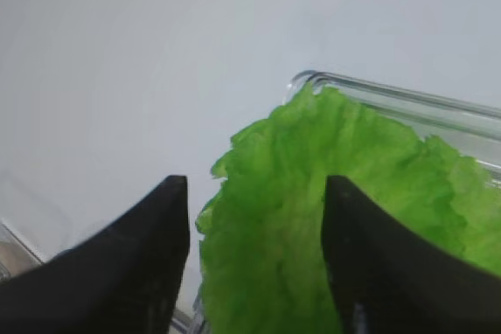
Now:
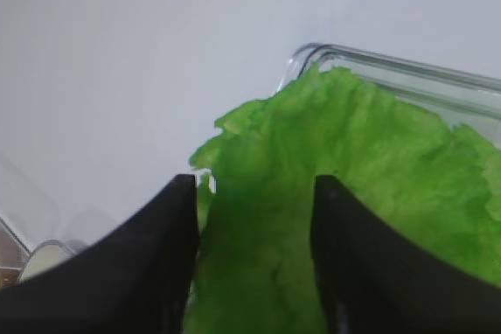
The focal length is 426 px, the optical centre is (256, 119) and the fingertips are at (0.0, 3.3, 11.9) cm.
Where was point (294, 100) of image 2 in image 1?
[291, 112]
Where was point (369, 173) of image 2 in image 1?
[355, 177]
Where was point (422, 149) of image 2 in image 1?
[399, 157]
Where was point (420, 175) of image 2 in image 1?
[396, 178]
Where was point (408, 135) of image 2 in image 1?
[387, 145]
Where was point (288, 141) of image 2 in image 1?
[288, 148]
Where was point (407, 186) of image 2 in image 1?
[386, 188]
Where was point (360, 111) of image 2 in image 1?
[348, 125]
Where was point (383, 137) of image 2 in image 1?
[367, 147]
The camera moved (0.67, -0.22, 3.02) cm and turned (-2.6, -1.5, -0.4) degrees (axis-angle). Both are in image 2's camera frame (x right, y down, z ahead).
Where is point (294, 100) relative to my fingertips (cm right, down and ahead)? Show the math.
In image 1: (291, 112)
Lens distortion: small
Corrected for the turn = (291, 112) rotated by (2.6, 1.5, 0.4) degrees = (302, 93)
Parallax in x = 302 − 294 = 8 px, too small to triangulate
Estimated depth ≈ 13.8 cm
Right of the camera = (x − centre x) × depth ÷ focal length = (294 − 256) × 13.8 ÷ 426 = 1.2 cm
Down from the camera = (y − centre y) × depth ÷ focal length = (100 − 119) × 13.8 ÷ 426 = -0.6 cm
Offset = (right, down, depth) − fingertips = (1.2, -0.6, 13.8) − (0.0, 3.3, 11.9) = (1.2, -3.9, 1.9) cm
Would the fingertips close on that exact spot? no
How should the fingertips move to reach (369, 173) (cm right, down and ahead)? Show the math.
In image 1: (355, 177)
Lens distortion: small
Corrected for the turn = (355, 177) rotated by (2.6, 1.5, 0.4) degrees = (366, 158)
Parallax in y = 158 − 173 = -15 px
Pixels from centre = 158 − 119 = 39 px
Depth = (focal length × move down − pixels from centre × move ahead) ÷ parallax = (426 × (-0.22) − 39 × 3.02) ÷ (-15) = (-93.72 − 117.78) ÷ (-15) = -211.5 ÷ (-15) = 14.1 cm
Right of the camera = (x − centre x) × depth ÷ focal length = (369 − 256) × 14.1 ÷ 426 = 3.7 cm
Down from the camera = (y − centre y) × depth ÷ focal length = (173 − 119) × 14.1 ÷ 426 = 1.8 cm
Offset = (right, down, depth) − fingertips = (3.7, 1.8, 14.1) − (0.0, 3.3, 11.9) = (3.7, -1.5, 2.2) cm
Would the fingertips close on that exact spot? no
